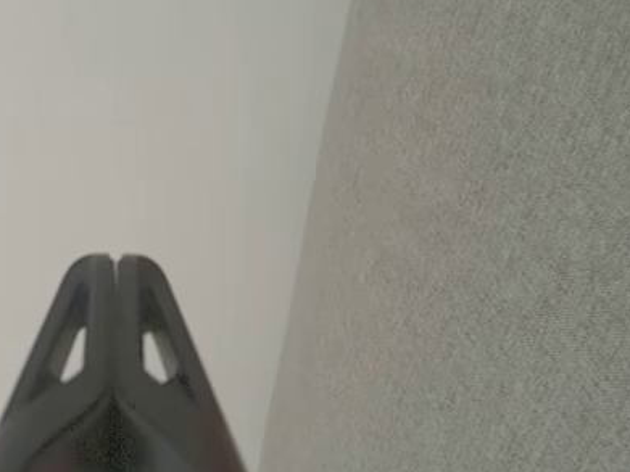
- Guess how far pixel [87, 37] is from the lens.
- Maybe 57 cm.
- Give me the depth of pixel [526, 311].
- The depth is 25 cm.
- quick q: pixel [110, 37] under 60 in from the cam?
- yes
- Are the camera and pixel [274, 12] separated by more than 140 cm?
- no
